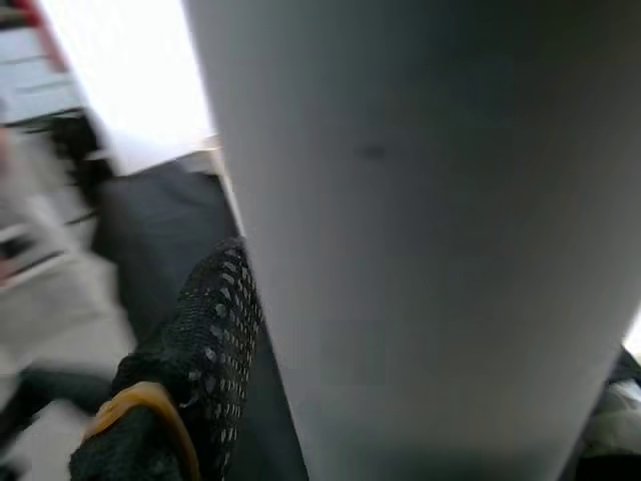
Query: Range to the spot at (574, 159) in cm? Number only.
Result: 4.1
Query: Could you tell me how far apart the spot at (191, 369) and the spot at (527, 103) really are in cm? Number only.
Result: 5.3
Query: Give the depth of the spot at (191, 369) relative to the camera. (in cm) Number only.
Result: 5.7
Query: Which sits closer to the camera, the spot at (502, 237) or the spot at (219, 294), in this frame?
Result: spot at (502, 237)
